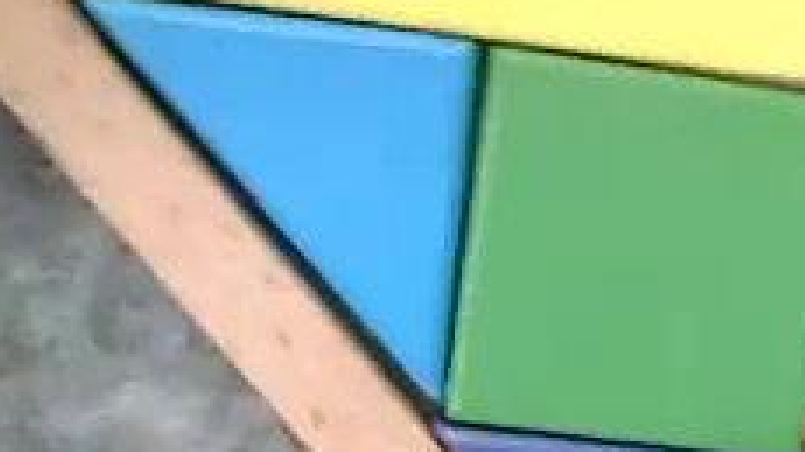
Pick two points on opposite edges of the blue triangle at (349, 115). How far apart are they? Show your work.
Physical size ≈ 2.2 cm
Opposite edges: (256, 200), (435, 38)
Apparent size = √((435 − 256)² + (200 − 38)²) = 241 px
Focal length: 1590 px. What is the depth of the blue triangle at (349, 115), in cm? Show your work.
Distance from the camera = focal length × physical size ÷ apparent size = 1590 × 2.2 ÷ 241 = 14.5 cm
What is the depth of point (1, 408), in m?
0.157
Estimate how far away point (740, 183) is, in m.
0.151
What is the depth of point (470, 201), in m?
0.148
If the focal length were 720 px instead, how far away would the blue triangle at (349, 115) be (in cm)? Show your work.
Distance from the camera = focal length × physical size ÷ apparent size = 720 × 2.2 ÷ 241 = 6.6 cm
